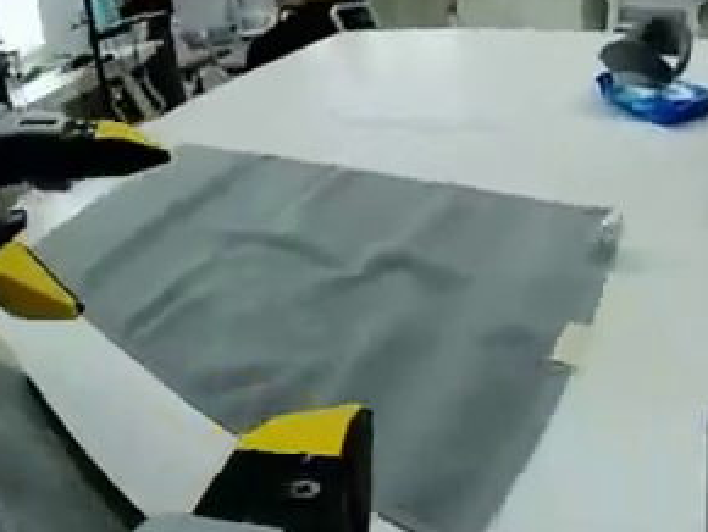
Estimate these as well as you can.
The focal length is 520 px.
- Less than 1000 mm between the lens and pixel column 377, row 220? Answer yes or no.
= yes
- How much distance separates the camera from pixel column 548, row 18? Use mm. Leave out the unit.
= 2452
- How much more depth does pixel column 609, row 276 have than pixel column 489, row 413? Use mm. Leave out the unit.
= 63
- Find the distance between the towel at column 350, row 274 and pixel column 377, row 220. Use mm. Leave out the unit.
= 85
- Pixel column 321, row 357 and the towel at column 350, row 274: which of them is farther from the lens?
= towel at column 350, row 274
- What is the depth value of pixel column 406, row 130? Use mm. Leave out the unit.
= 688
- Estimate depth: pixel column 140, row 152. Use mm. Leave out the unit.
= 265
